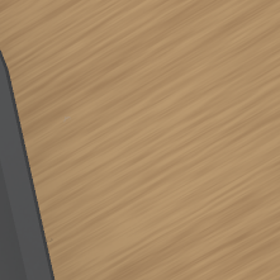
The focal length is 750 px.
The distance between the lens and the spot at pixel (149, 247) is 0.201 metres.
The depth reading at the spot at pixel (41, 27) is 0.192 metres.
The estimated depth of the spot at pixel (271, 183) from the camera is 0.204 metres.
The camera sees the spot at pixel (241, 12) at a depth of 0.199 metres.
